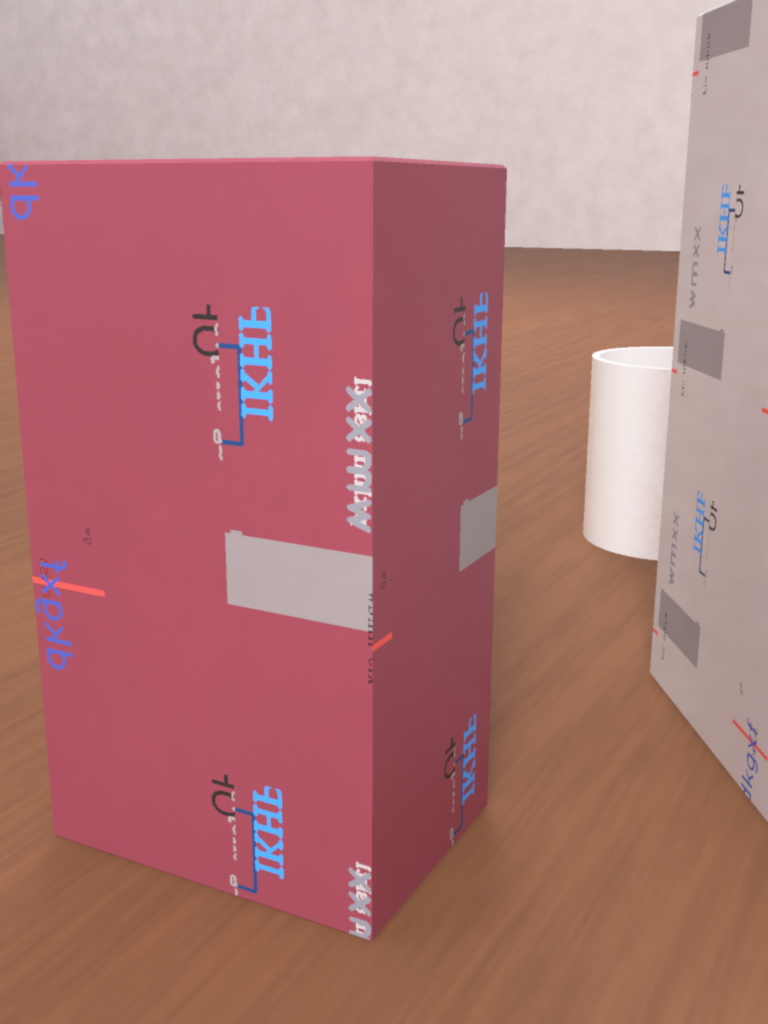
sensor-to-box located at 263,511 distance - 23.6 centimetres
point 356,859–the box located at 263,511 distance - 7.8 centimetres
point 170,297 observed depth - 23.4 centimetres
